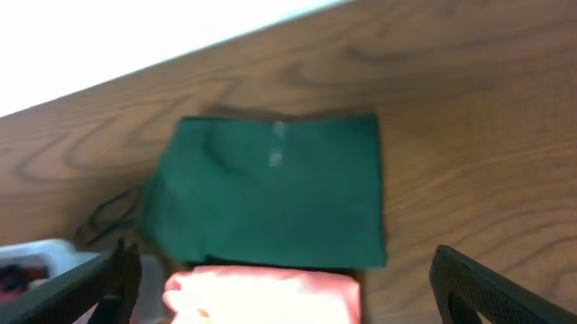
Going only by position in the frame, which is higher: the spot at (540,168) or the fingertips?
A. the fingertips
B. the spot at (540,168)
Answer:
B
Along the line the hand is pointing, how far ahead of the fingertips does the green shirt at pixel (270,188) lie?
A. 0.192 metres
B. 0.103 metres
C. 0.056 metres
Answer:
A
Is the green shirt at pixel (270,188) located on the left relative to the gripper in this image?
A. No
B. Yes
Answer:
B
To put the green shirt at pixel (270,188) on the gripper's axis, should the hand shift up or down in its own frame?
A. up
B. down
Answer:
B
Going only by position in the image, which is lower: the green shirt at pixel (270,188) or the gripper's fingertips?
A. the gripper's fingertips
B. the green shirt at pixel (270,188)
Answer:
A
